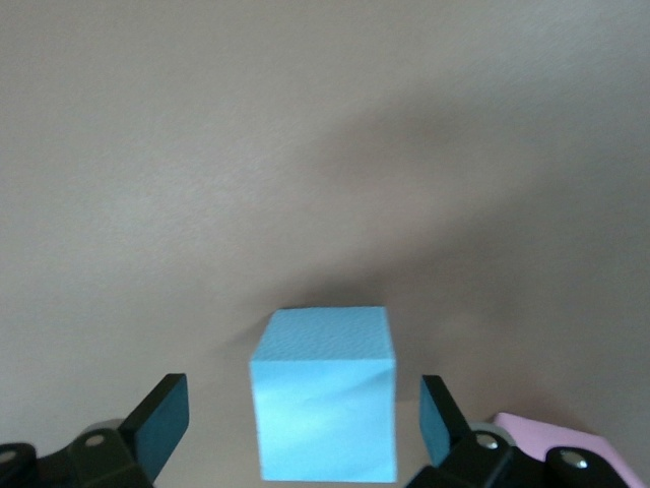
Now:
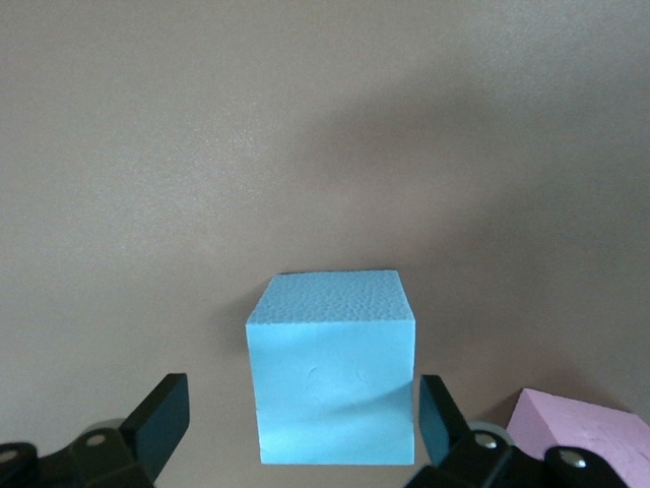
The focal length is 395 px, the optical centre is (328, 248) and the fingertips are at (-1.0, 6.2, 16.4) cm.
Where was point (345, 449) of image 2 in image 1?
[337, 469]
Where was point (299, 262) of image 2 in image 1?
[298, 297]
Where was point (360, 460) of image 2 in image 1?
[349, 477]
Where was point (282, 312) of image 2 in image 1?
[282, 349]
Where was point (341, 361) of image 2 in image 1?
[332, 393]
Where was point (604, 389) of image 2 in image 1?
[573, 413]
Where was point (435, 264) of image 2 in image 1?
[417, 301]
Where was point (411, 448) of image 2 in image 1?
[393, 469]
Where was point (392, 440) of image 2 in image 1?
[376, 462]
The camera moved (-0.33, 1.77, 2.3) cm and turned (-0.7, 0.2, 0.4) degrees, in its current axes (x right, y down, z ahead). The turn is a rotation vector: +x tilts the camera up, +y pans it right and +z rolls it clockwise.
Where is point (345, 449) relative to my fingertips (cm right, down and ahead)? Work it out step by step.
Same point in image 1: (337, 469)
Lens distortion: small
Without the rotation = (337, 469) rotated by (0.7, -0.2, -0.4) degrees = (337, 463)
Parallax in y = 463 - 449 = 14 px
Pixels from centre = 463 - 248 = 215 px
Depth = (focal length * move down - pixels from centre * move ahead) / parallax = (395 * 1.77 - 215 * 2.3) / 14 = (699.15 - 494.5) / 14 = 204.65 / 14 = 14.6 cm
Right of the camera = (x - centre x) * depth / focal length = (345 - 328) * 14.6 / 395 = 0.6 cm
Down from the camera = (y - centre y) * depth / focal length = (449 - 248) * 14.6 / 395 = 7.4 cm
From the fingertips = (right, down, depth) - fingertips = (0.6, 7.4, 14.6) - (-1.0, 6.2, 16.4) = (1.6, 1.2, -1.8) cm
Would closing now pinch that exact spot? maybe
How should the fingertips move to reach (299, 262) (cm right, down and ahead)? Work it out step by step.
Same point in image 1: (298, 297)
Lens distortion: small
Without the rotation = (298, 297) rotated by (0.7, -0.2, -0.4) degrees = (297, 292)
Parallax in y = 292 - 262 = 30 px
Pixels from centre = 292 - 248 = 44 px
Depth = (focal length * move down - pixels from centre * move ahead) / parallax = (395 * 1.77 - 44 * 2.3) / 30 = (699.15 - 101.2) / 30 = 597.95 / 30 = 19.9 cm
Right of the camera = (x - centre x) * depth / focal length = (299 - 328) * 19.9 / 395 = -1.5 cm
Down from the camera = (y - centre y) * depth / focal length = (262 - 248) * 19.9 / 395 = 0.7 cm
From the fingertips = (right, down, depth) - fingertips = (-1.5, 0.7, 19.9) - (-1.0, 6.2, 16.4) = (-0.5, -5.5, 3.5) cm
Would closing now pinch that exact spot? no
